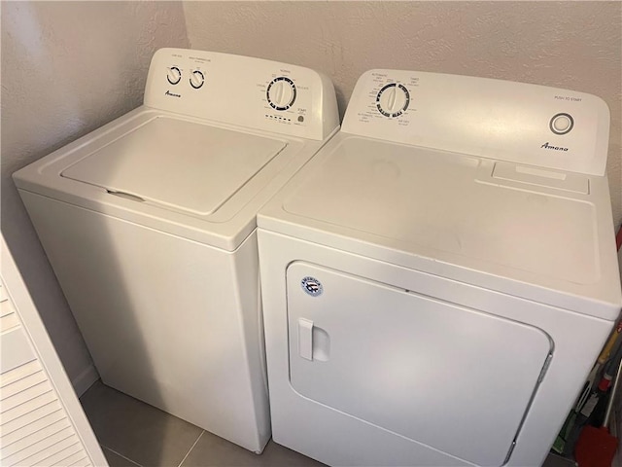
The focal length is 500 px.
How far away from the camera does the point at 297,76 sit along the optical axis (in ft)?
4.41

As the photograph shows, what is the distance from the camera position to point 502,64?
4.33ft

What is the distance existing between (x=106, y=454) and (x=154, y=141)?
96cm

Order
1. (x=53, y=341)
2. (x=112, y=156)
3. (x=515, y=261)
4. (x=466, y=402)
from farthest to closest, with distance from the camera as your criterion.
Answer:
(x=53, y=341)
(x=112, y=156)
(x=466, y=402)
(x=515, y=261)

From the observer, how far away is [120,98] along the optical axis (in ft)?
5.04

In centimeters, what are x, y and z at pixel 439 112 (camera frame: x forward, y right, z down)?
(126, 33, -31)

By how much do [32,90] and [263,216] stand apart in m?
0.73

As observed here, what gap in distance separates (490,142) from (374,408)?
704mm

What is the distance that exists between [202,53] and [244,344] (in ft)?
2.77

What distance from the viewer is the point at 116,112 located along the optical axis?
1.53 m

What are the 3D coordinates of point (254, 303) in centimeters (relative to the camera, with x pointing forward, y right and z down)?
(116, -13, 16)

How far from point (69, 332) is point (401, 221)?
115cm

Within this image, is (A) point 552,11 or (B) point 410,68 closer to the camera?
(A) point 552,11

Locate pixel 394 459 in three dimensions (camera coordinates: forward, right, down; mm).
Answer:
(1281, 214, 581)

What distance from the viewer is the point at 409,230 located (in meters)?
0.98

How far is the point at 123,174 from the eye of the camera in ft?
3.95

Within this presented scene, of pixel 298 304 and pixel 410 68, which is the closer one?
pixel 298 304

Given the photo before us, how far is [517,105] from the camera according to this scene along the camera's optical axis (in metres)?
1.20

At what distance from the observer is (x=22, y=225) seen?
4.35 feet

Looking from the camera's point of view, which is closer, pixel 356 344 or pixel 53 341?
pixel 356 344

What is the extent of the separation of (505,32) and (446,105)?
25 centimetres

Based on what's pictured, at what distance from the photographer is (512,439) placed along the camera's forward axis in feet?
3.54

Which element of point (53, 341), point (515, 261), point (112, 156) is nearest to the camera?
point (515, 261)
